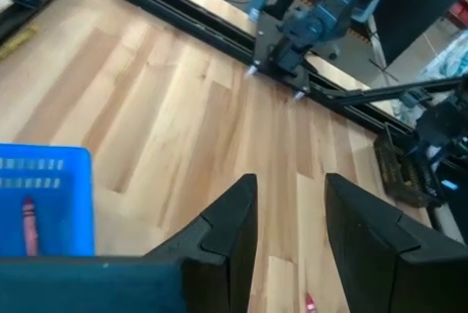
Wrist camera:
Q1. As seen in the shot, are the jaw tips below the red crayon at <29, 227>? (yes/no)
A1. No.

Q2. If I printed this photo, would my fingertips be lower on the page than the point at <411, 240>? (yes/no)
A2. No.

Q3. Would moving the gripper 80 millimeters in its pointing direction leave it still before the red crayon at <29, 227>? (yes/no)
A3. yes

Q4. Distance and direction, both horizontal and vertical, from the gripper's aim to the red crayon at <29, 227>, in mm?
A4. 208 millimeters left and 113 millimeters down in the gripper frame.

